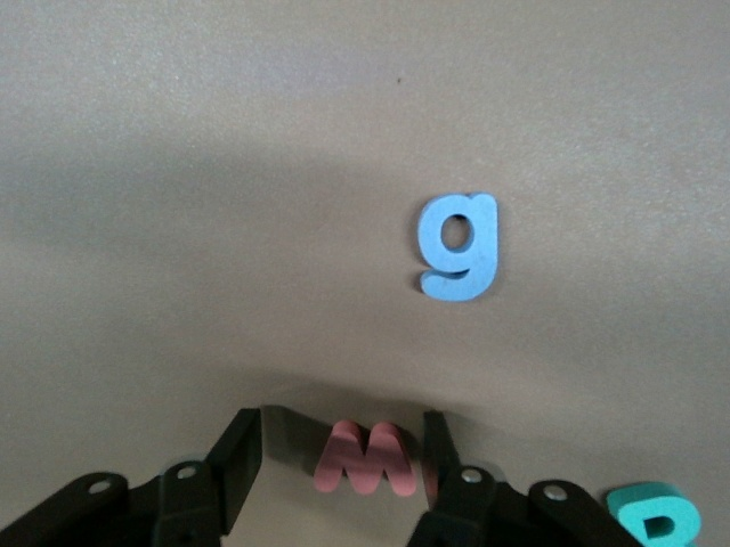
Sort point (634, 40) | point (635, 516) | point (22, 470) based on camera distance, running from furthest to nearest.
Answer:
point (22, 470), point (635, 516), point (634, 40)

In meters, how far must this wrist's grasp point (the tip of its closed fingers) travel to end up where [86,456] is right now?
0.098

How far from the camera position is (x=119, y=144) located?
0.142 meters

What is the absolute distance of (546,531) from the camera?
0.098 m

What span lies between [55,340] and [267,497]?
9.6 cm

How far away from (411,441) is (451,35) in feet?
0.431

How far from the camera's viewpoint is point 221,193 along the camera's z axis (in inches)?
5.62

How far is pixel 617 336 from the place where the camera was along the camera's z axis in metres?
0.141

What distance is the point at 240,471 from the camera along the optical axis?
0.135 metres

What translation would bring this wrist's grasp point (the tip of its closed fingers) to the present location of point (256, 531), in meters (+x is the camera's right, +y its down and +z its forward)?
(-0.033, 0.035, 0.004)

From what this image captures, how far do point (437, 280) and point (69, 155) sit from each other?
12.7cm

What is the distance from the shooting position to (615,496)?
150 millimetres

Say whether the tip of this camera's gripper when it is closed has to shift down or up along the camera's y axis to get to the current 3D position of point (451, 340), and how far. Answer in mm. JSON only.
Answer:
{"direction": "up", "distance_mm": 42}

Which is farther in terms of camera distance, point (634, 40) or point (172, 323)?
point (172, 323)

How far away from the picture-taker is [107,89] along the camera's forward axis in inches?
5.47

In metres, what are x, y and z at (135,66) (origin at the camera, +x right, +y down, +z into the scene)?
(-0.073, -0.066, 0.137)

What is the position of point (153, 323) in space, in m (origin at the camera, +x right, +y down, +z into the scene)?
(-0.075, 0.016, 0.154)

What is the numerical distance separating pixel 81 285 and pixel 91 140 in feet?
0.163

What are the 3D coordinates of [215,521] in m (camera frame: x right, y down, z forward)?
(-0.032, 0.051, 0.092)

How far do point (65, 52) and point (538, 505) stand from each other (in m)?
0.186

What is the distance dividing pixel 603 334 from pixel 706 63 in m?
0.083

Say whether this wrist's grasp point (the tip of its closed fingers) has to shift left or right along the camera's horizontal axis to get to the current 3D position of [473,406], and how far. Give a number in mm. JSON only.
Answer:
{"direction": "right", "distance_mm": 46}

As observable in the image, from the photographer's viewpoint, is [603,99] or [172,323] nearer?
[603,99]

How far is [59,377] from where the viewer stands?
161 millimetres

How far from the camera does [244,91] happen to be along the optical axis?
136 millimetres

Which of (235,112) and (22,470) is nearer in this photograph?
(235,112)

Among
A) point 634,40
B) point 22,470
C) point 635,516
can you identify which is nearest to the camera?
point 634,40
